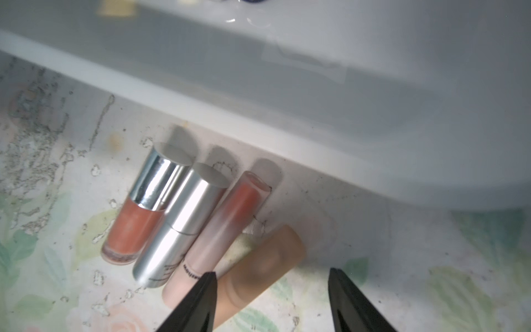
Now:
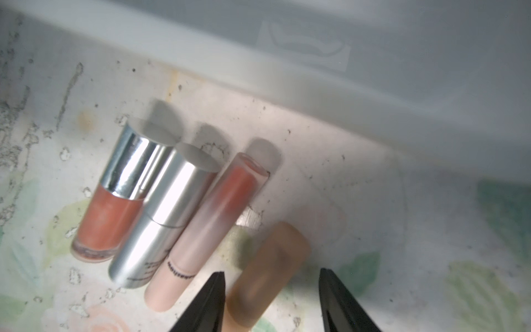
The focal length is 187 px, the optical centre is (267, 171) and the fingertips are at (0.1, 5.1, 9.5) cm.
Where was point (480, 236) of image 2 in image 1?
[455, 244]
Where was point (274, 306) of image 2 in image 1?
[276, 306]
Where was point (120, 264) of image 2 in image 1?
[142, 266]
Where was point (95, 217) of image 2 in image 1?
[123, 225]
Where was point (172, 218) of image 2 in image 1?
[188, 226]
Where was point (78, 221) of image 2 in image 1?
[104, 228]
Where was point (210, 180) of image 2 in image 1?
[221, 194]
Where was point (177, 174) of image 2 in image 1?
[194, 190]
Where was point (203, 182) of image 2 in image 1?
[214, 196]
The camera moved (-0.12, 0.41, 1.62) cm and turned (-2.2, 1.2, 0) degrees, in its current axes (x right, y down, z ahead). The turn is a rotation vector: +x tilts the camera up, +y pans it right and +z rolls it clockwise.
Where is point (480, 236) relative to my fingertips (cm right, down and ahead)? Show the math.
Same point in image 1: (455, 244)
Lens distortion: small
Without the rotation = (455, 244) rotated by (2.2, -1.2, 0) degrees = (445, 234)
Parallax in x = 445 − 480 = -35 px
Pixels from centre = 445 − 267 = 178 px
Depth = (focal length × move right − pixels from centre × move ahead) ÷ parallax = (187 × (-0.12) − 178 × 1.62) ÷ (-35) = (-22.44 − 288.36) ÷ (-35) = -310.8 ÷ (-35) = 8.9 cm
Right of the camera ≈ 10.1 cm
Down from the camera ≈ 2.8 cm
From the fingertips = (right, down, depth) − fingertips = (10.1, 2.8, 8.9) − (0.1, 5.1, 9.5) = (10.0, -2.3, -0.6) cm
Between the fingers? no
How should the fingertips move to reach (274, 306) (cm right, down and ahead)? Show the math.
Same point in image 1: (276, 306)
Lens distortion: small
Without the rotation = (276, 306) rotated by (2.2, -1.2, 0) degrees = (272, 295)
Parallax in y = 295 − 306 = -11 px
Pixels from centre = 295 − 171 = 124 px
Depth = (focal length × move down − pixels from centre × move ahead) ÷ parallax = (187 × 0.41 − 124 × 1.62) ÷ (-11) = (76.67 − 200.88) ÷ (-11) = -124.21 ÷ (-11) = 11.3 cm
Right of the camera ≈ 0.4 cm
Down from the camera ≈ 7.6 cm
From the fingertips = (right, down, depth) − fingertips = (0.4, 7.6, 11.3) − (0.1, 5.1, 9.5) = (0.3, 2.5, 1.8) cm
Between the fingers? no
